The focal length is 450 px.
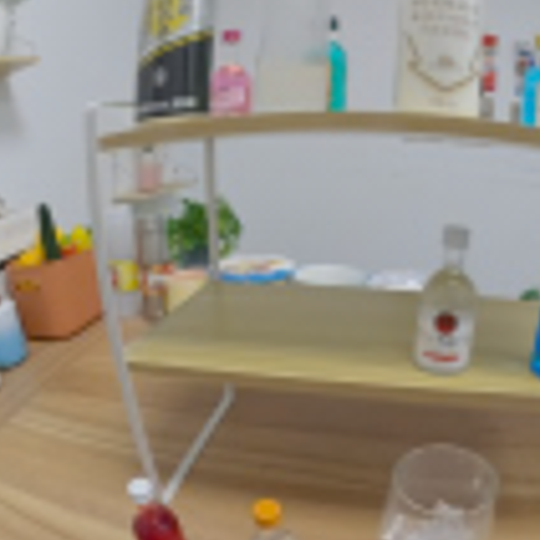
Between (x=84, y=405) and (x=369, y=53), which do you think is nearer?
(x=84, y=405)

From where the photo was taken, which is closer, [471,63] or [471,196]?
[471,63]

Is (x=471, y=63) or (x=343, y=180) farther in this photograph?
(x=343, y=180)

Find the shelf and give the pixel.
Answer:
(384, 338)

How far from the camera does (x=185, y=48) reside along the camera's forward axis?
271 mm

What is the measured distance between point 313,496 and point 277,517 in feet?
0.489

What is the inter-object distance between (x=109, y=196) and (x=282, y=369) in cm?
134.9

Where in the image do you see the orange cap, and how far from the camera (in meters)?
(267, 511), 0.248 meters

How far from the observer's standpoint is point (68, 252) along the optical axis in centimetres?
76.6

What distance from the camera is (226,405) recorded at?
53.7 cm

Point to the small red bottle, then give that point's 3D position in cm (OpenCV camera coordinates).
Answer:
(160, 537), at (-9.0, 18.7, 27.6)

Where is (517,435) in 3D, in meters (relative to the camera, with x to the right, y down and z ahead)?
(0.280, 0.186, 0.428)

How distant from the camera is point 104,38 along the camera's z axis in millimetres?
1271

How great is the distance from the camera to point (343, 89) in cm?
37.2

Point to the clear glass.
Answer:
(430, 532)

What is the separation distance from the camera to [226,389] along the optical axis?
55.8 cm

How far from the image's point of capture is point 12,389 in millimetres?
610

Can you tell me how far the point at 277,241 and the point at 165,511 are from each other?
194.5 centimetres

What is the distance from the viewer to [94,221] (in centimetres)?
30.0

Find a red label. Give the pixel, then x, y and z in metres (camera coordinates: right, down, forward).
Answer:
[450, 308], at (0.113, 0.022, 0.264)

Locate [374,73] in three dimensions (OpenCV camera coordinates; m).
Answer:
(0.424, -0.914, 1.863)

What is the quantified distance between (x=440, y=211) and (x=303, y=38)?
184.2 cm
